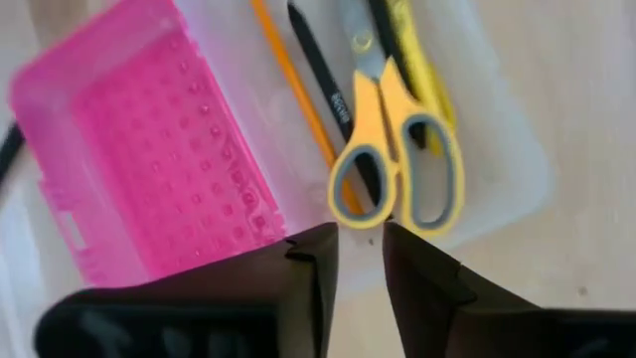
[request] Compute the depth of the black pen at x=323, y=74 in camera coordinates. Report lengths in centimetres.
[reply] 19.4 cm.
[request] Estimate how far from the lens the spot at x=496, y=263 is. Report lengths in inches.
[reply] 7.6 in.
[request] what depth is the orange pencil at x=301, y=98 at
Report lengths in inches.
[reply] 7.9 in.
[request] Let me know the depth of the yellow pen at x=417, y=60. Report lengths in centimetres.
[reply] 18.2 cm.
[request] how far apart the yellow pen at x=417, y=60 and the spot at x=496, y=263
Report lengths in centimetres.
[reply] 12.9 cm.
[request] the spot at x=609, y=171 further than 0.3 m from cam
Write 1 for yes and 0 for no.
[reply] 0
